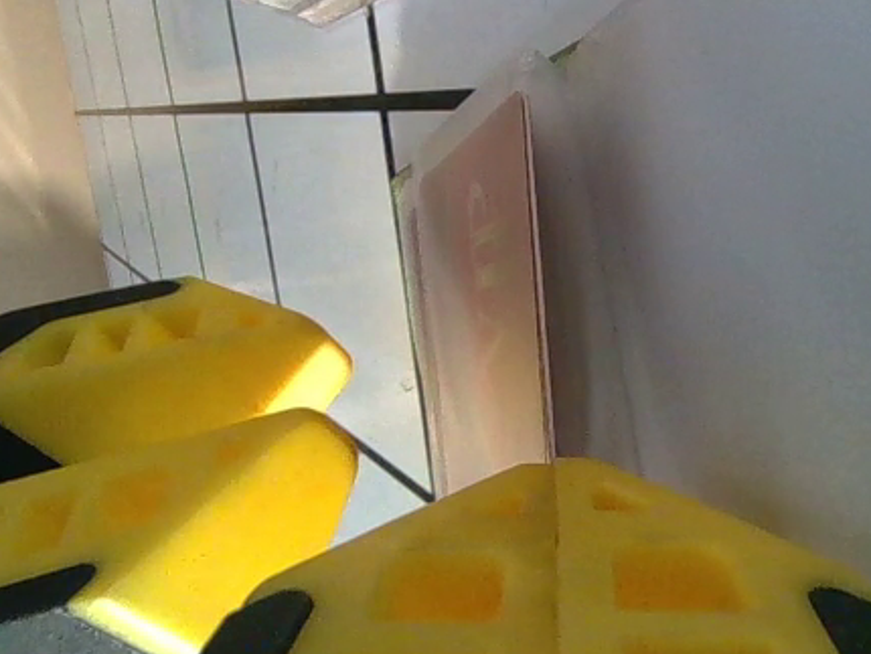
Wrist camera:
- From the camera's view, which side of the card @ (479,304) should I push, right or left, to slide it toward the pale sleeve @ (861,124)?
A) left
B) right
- A)
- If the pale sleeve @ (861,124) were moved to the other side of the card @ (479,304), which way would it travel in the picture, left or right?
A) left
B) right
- A)
